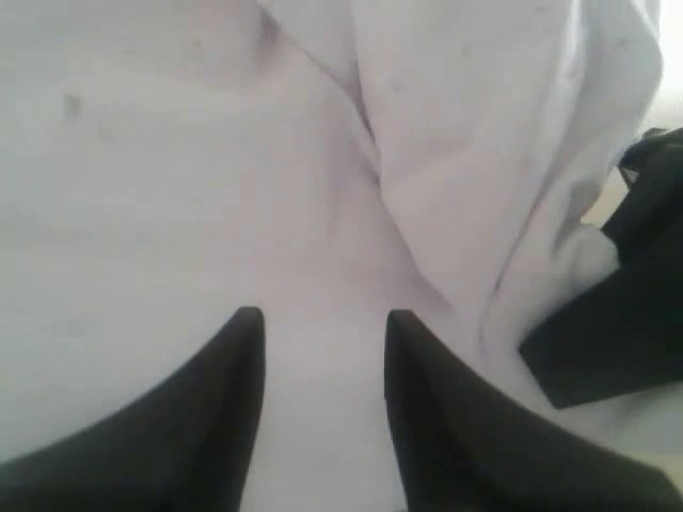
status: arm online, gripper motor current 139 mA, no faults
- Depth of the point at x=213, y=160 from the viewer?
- It's 19.4 cm away.
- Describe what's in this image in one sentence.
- A wrist-camera view of pale, whitish-pink fabric with folds on the right, with black gripper fingers at the bottom and another dark object at the right edge.
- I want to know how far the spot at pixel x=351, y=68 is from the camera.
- It's roughly 22.4 cm from the lens.
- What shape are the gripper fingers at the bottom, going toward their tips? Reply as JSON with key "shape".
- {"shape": "tapered"}
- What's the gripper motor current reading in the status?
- The gripper motor current is 139 mA.
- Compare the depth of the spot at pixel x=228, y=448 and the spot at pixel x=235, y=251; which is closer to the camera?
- The spot at pixel x=228, y=448 is closer.
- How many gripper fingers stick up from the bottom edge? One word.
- Two
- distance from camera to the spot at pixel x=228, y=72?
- It's 20.2 cm away.
